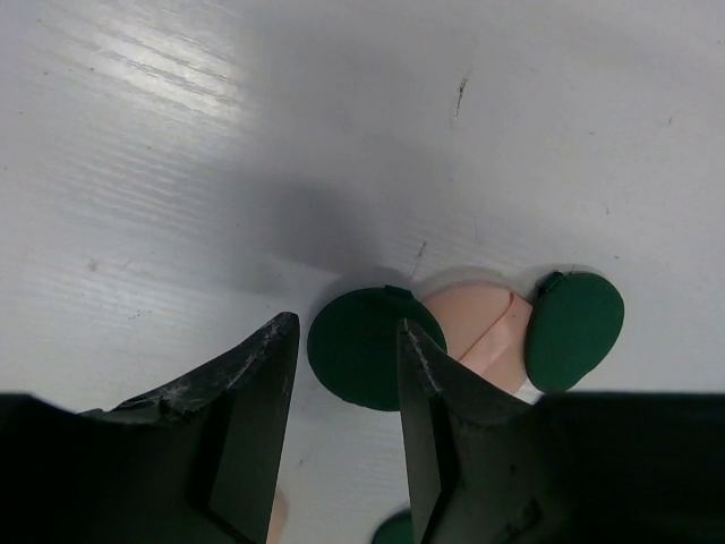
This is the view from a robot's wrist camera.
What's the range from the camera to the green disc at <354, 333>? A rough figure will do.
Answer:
16 cm
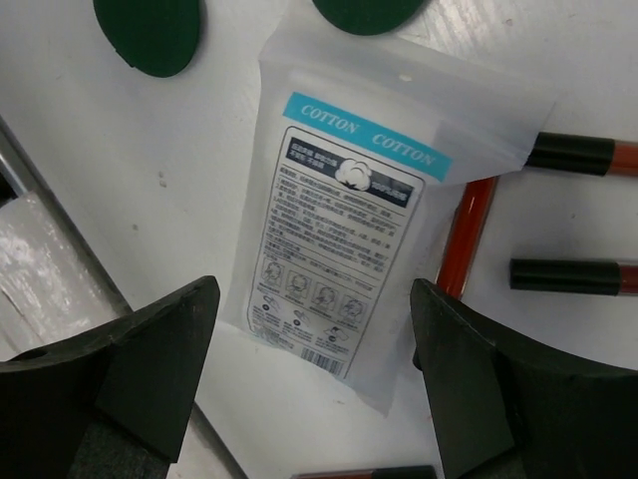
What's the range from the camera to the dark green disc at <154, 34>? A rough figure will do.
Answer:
18 cm
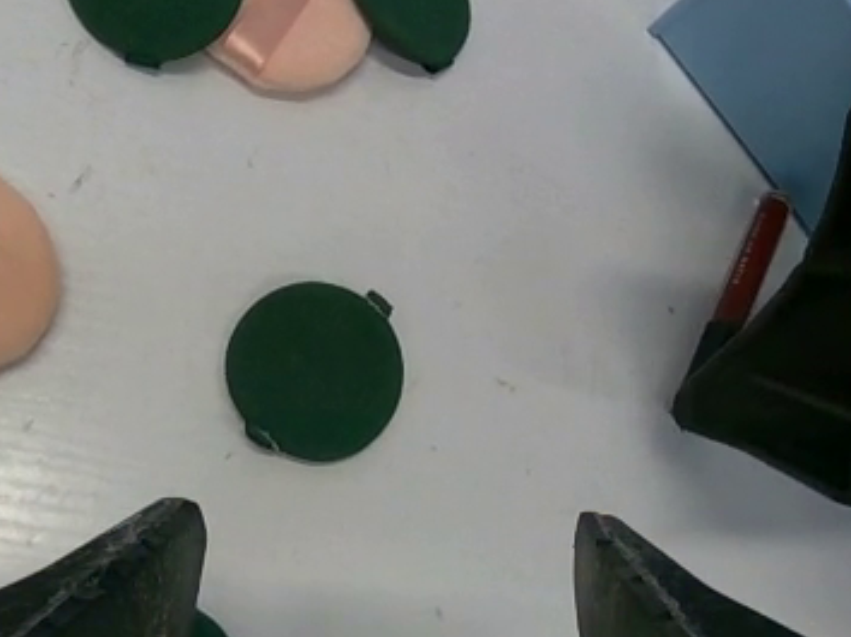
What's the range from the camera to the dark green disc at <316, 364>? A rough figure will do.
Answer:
28 cm
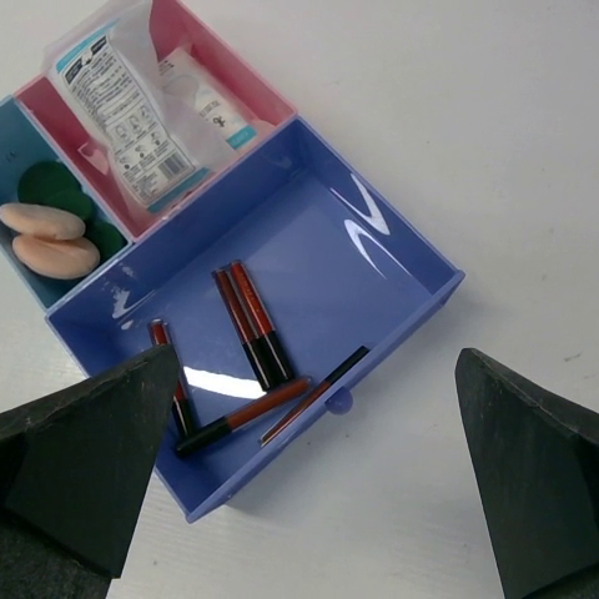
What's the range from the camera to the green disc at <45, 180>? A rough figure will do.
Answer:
42 cm
